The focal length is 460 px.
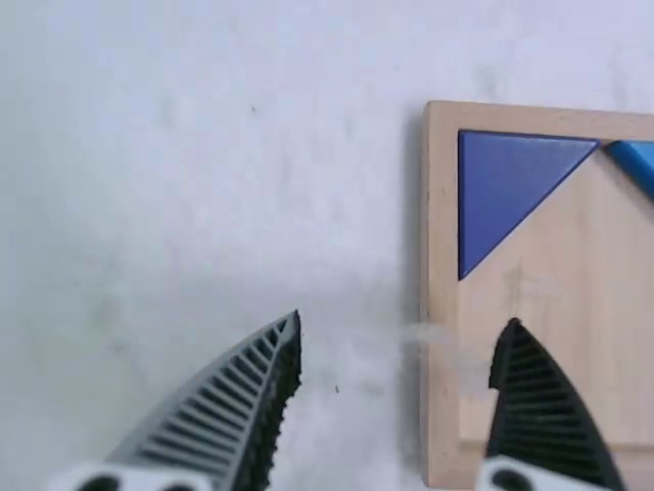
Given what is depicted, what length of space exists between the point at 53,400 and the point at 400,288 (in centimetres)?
11.4

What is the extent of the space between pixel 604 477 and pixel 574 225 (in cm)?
9.6

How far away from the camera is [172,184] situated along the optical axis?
15.2cm

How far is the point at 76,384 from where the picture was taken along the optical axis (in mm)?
143

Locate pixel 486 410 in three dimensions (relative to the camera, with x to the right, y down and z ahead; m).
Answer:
(0.051, 0.052, 0.146)

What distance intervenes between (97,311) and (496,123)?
0.463 feet

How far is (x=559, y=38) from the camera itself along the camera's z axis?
0.165m

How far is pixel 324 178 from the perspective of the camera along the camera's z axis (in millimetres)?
155

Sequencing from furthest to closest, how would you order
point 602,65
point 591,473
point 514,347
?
1. point 602,65
2. point 514,347
3. point 591,473

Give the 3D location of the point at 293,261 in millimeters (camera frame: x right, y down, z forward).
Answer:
(-11, 5, 151)

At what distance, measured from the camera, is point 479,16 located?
0.539 feet

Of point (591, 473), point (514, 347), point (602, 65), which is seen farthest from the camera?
point (602, 65)

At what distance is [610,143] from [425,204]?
0.221 ft

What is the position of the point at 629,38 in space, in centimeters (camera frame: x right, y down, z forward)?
(11.0, -7.5, 16.6)

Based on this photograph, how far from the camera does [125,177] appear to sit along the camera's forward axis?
0.499ft

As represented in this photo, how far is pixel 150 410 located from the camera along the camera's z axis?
0.471ft

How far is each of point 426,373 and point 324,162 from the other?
2.98 inches

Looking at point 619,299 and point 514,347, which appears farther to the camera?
point 619,299

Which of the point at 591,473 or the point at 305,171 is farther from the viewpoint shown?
the point at 305,171

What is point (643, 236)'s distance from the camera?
0.511ft

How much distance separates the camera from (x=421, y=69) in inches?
6.34

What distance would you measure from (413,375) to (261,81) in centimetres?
11.0

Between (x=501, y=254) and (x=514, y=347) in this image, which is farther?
(x=501, y=254)
